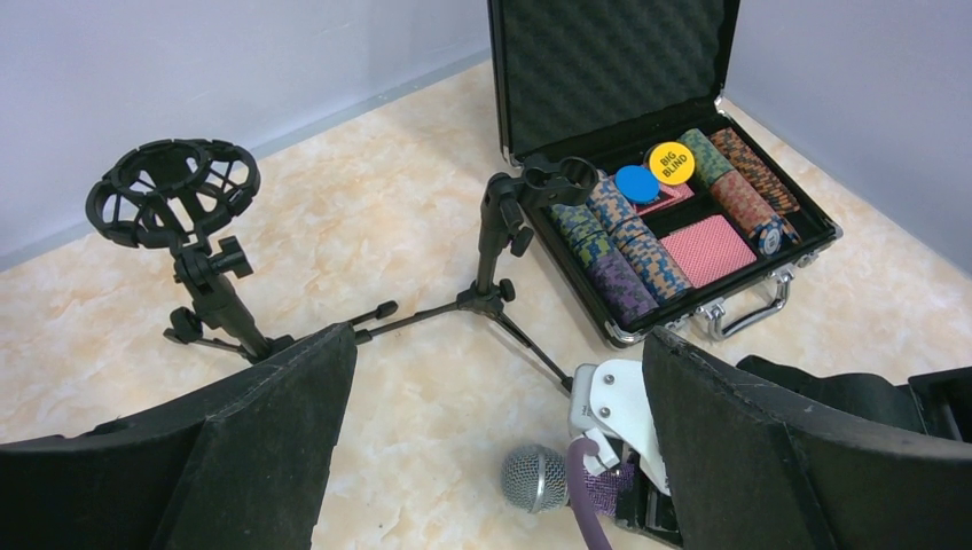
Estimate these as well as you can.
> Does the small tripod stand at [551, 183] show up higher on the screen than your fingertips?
yes
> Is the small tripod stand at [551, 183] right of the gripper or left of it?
right
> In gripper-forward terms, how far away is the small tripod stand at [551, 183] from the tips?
about 16.5 cm
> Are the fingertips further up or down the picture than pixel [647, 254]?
down
